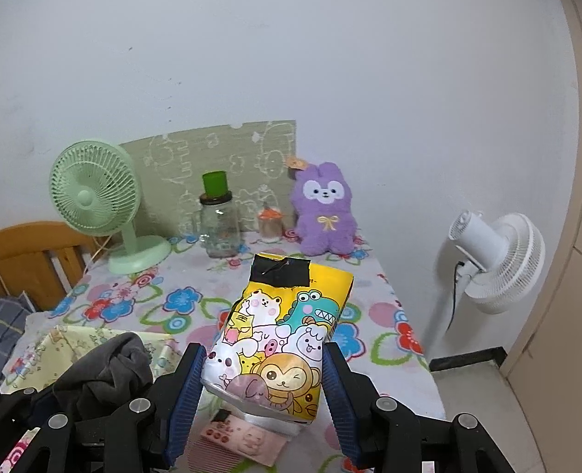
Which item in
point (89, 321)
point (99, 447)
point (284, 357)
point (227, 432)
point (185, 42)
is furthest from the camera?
point (185, 42)

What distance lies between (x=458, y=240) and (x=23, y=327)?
4.528 feet

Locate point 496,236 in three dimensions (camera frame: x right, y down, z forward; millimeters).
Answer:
(528, -21, 592)

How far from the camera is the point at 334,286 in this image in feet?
0.42

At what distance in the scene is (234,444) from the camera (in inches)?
9.38

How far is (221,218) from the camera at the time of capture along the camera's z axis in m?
0.59

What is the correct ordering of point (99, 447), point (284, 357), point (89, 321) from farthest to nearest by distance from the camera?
1. point (89, 321)
2. point (284, 357)
3. point (99, 447)

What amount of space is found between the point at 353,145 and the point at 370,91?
0.15 metres

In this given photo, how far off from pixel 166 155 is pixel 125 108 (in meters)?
0.18

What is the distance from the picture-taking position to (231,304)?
47.3 cm

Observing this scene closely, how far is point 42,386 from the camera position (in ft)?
0.70

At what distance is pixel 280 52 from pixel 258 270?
627 millimetres

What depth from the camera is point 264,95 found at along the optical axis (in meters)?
0.61

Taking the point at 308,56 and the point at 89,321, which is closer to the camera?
the point at 89,321

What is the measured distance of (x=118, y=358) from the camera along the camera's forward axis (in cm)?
10.2

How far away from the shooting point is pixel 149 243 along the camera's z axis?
2.192 ft

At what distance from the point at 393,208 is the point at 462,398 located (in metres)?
0.93

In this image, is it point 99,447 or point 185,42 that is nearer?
point 99,447

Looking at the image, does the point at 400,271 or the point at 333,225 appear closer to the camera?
the point at 333,225

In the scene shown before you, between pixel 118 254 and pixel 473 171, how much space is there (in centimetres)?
100.5

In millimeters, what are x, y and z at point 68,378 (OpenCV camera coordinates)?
(-105, 64, 91)

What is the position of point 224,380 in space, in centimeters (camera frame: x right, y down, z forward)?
(-2.6, 5.7, 10.0)

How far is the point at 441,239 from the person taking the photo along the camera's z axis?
790 mm
